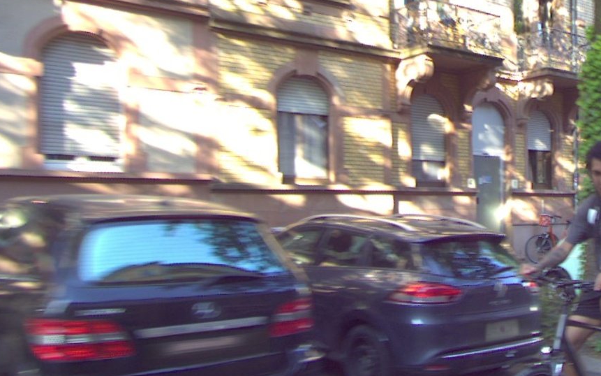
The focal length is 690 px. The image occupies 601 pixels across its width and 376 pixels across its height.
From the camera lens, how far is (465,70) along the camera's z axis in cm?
1548

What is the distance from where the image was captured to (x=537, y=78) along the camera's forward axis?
1603cm

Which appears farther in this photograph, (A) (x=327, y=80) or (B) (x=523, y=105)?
(B) (x=523, y=105)

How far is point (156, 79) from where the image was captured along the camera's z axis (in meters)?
11.9

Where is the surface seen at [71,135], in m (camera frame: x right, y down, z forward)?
(-3.44, -0.77, 11.43)

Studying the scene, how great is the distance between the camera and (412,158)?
1502cm

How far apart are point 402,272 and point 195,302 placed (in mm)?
2098

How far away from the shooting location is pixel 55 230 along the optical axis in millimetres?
4074

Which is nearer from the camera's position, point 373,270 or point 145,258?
point 145,258

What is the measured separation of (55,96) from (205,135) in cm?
232

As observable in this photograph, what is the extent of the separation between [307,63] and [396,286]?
8.54 m

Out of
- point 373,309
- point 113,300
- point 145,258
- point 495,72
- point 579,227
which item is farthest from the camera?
point 495,72

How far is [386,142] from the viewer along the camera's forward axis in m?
14.3

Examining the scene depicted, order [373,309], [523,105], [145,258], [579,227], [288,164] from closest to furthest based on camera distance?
[145,258], [579,227], [373,309], [288,164], [523,105]

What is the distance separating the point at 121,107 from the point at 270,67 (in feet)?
8.99

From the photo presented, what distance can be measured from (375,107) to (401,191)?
181 centimetres

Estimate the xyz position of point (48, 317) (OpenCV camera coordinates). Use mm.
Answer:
(-1232, 623, 3694)

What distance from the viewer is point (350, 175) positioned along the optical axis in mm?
13816

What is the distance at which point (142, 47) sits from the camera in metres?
11.9

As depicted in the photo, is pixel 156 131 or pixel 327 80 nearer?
pixel 156 131

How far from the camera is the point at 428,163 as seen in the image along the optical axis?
50.3 ft

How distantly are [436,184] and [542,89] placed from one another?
11.9 ft

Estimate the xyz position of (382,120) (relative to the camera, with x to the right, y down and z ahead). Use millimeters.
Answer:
(1706, -1335, 14245)
